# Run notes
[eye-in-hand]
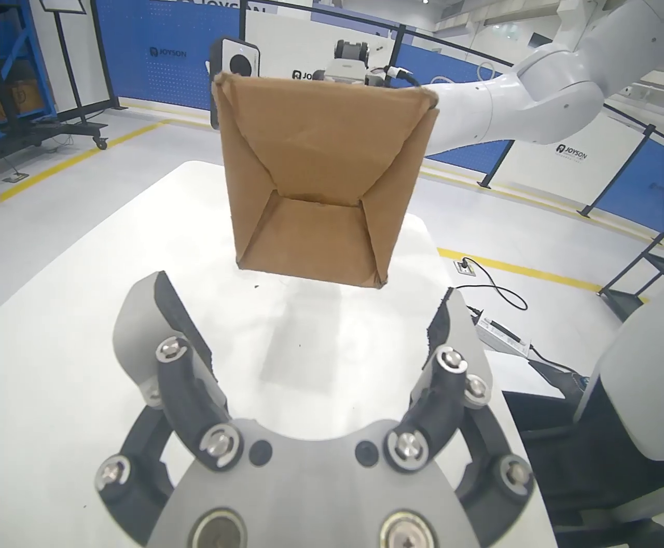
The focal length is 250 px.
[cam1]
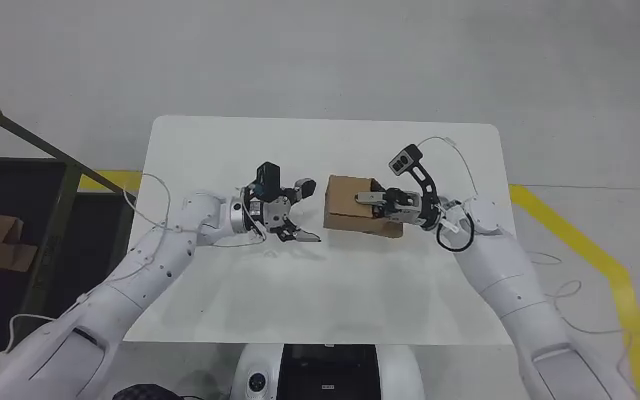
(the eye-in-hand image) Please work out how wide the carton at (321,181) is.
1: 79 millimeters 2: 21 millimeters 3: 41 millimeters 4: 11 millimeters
1

